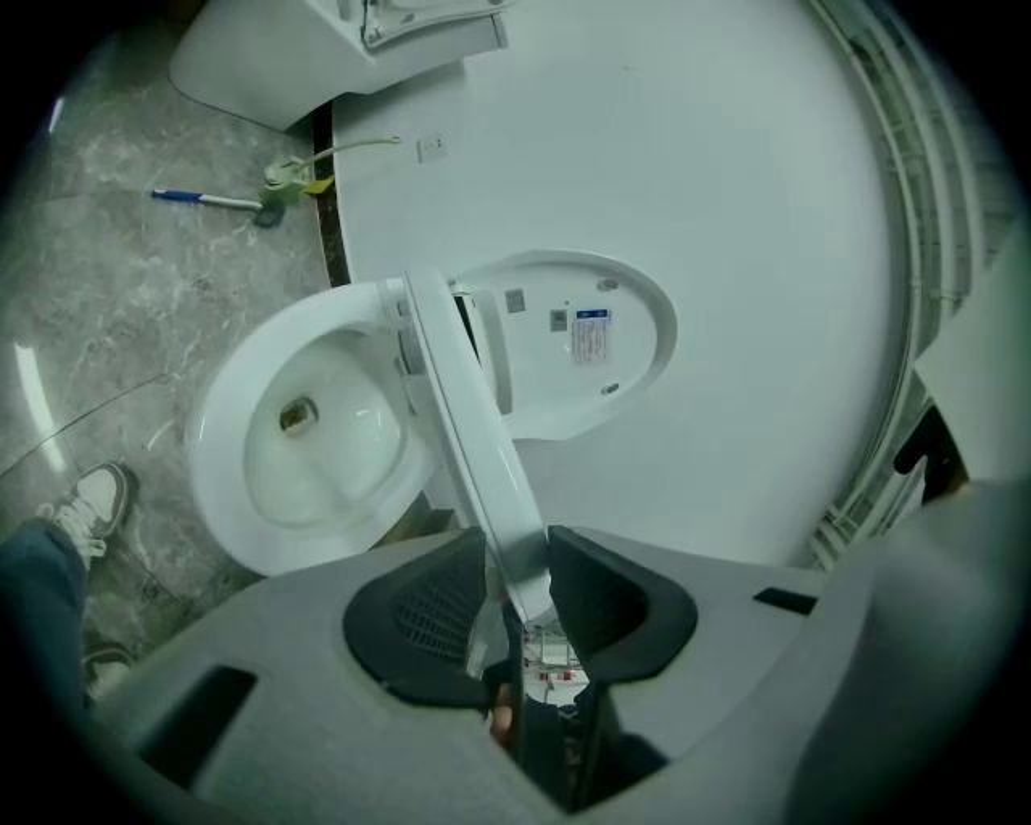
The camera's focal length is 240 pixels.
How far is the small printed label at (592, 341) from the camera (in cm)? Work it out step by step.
Actual span ≈ 12.5 cm
Opposite edges: (592, 311), (592, 363)
Span in pixels = 363 - 311 = 52 px
Depth = focal length · actual span / span in pixels = 240 · 12.5 / 52 = 57.7 cm
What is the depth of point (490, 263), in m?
0.436
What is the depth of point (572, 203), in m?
0.496
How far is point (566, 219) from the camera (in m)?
0.516
